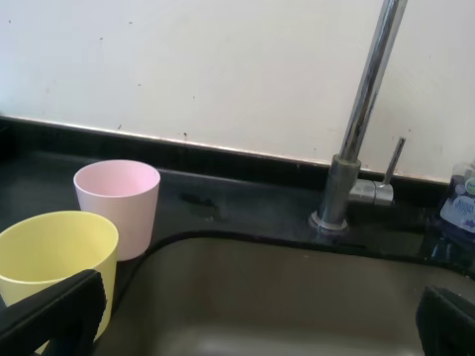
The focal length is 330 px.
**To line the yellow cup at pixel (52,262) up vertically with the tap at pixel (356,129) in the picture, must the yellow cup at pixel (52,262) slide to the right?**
yes

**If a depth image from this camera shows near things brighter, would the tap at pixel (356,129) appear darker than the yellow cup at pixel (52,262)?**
yes

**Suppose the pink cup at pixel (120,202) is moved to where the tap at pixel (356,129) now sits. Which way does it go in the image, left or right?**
right

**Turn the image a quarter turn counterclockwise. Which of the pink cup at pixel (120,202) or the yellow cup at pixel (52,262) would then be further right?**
the yellow cup

